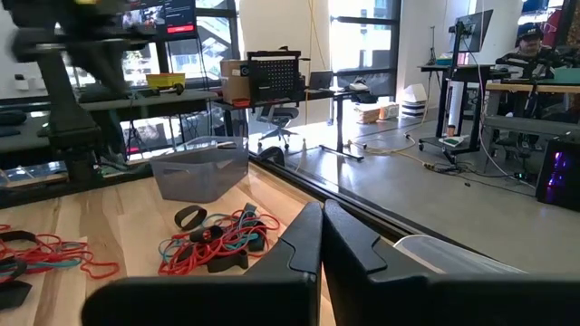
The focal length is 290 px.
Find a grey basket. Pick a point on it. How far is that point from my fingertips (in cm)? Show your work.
Where the fingertips would meet: pixel (324, 214), depth: about 10.9 cm
Grey basket: pixel (198, 172), depth: about 52.8 cm
Forward = object depth - fingertip depth = 52.8 - 10.9 = 41.9 cm
Right of the fingertips: about -18.6 cm
Down from the fingertips: about -0.4 cm
Total distance = sqrt(forward^2 + right^2 + down^2) = sqrt(41.9^2 + (-18.6)^2 + (-0.4)^2) = 45.8 cm
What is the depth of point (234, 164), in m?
0.616
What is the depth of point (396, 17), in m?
5.013
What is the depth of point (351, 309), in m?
0.067
